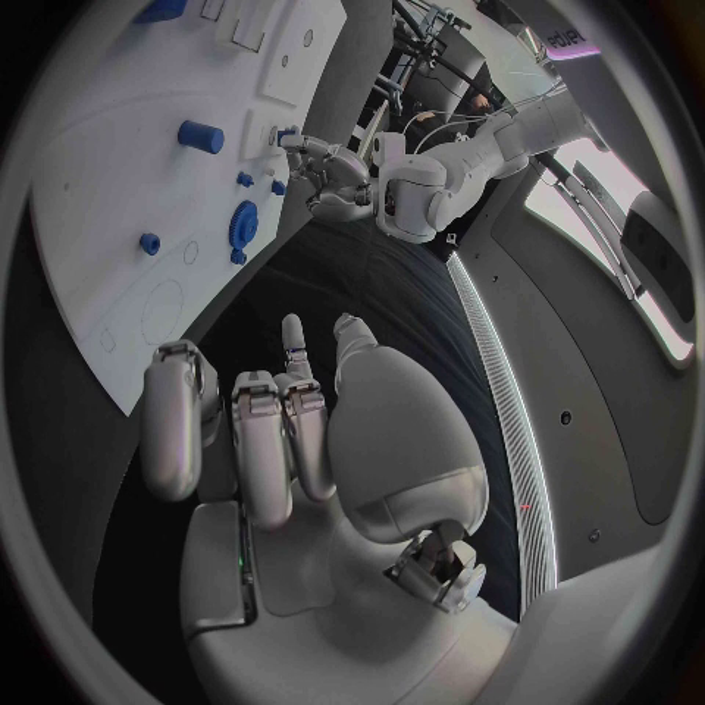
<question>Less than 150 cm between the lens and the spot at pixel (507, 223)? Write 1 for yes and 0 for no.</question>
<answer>0</answer>
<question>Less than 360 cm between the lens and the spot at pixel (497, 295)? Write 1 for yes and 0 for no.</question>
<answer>1</answer>
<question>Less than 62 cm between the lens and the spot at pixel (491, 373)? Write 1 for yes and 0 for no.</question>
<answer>0</answer>
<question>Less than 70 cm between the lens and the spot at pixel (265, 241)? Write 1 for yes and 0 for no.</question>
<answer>1</answer>
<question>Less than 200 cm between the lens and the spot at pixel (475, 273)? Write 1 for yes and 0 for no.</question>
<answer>0</answer>
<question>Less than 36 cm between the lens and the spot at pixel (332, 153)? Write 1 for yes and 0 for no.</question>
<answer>1</answer>
